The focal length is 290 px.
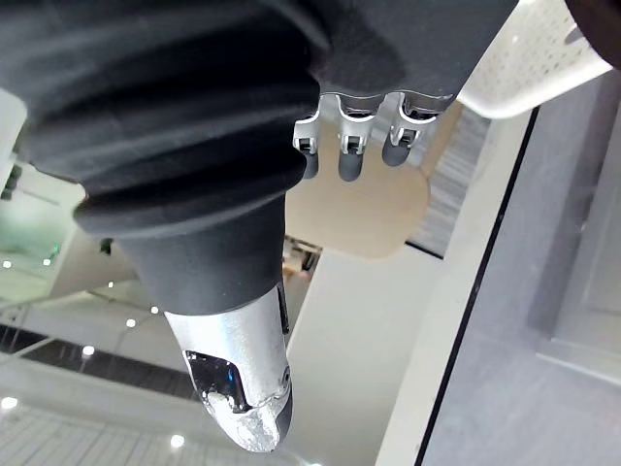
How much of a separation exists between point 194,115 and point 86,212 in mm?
28

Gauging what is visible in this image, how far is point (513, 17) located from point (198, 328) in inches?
17.66

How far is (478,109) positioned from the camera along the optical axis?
0.355m

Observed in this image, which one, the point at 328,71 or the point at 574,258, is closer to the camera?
the point at 328,71

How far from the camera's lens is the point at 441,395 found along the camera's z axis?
50.9cm

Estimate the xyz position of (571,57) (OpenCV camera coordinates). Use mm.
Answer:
(244, -172, 268)

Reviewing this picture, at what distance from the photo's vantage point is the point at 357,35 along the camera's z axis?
69 mm

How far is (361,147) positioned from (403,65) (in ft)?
0.246

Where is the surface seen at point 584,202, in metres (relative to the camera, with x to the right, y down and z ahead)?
(0.444, -0.068, 0.469)

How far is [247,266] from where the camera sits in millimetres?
63

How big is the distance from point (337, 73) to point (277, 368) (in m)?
0.081

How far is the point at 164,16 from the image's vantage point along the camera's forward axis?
0.131 ft

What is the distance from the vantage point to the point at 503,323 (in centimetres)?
52.7

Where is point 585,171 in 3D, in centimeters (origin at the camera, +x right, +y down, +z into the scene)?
(46.4, -12.2, 48.8)

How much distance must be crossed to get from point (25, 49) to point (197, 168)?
0.027 metres

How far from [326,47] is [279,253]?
0.152 feet

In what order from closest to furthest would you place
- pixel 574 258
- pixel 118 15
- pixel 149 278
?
pixel 118 15, pixel 149 278, pixel 574 258

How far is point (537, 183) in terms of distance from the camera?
53.5 cm

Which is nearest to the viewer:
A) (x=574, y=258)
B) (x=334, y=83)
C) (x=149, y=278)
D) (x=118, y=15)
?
(x=118, y=15)

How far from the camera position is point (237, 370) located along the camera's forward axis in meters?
0.071

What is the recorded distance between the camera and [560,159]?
53.8 centimetres

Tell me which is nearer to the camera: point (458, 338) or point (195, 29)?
point (195, 29)

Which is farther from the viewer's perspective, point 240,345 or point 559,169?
point 559,169
